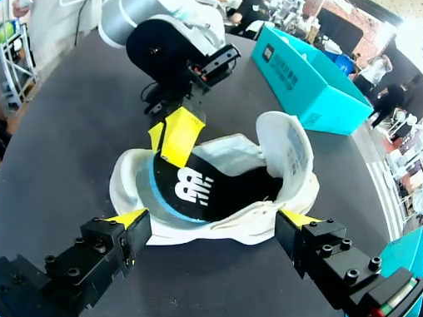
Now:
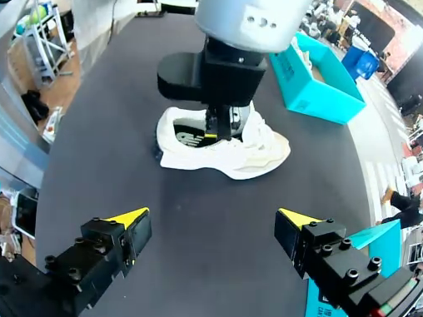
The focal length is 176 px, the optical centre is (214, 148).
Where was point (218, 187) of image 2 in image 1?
[229, 261]
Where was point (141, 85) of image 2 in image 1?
[96, 109]
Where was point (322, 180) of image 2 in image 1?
[346, 208]
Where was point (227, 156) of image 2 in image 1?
[248, 226]
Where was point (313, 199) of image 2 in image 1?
hidden
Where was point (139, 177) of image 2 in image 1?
hidden
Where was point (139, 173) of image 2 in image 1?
hidden
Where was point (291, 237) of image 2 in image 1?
on the gripper
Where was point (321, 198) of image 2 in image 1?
[348, 230]
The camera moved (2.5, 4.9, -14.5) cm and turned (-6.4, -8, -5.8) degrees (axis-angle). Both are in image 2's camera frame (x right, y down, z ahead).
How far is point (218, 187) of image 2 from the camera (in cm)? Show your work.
Same point in image 1: (229, 261)
Lens distortion: too large to triangulate
Depth ≈ 35.4 cm
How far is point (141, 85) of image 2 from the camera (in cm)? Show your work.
Same point in image 1: (96, 109)
Lens distortion: too large to triangulate
Depth ≈ 43.4 cm
